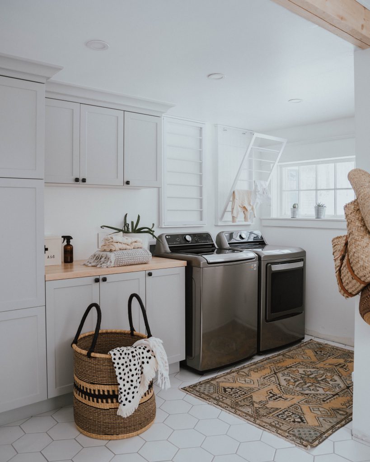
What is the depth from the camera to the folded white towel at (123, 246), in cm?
292.8
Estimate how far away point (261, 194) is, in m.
4.387
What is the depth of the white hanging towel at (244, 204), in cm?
426.6
